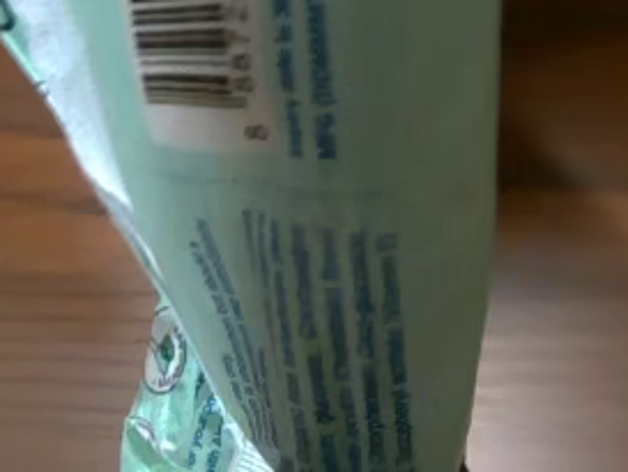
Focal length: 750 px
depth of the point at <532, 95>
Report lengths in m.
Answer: 0.127 m, roughly.
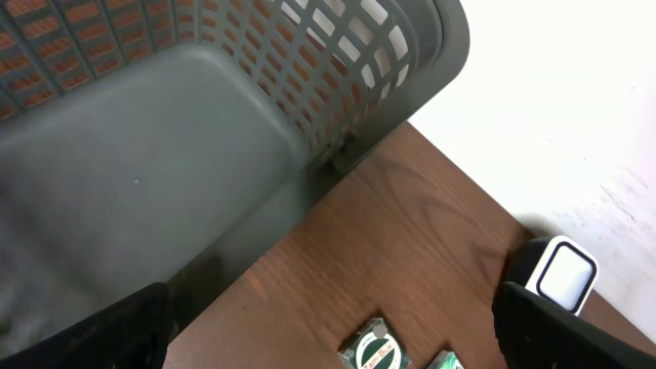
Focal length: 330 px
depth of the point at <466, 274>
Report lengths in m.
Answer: 0.490 m, roughly.
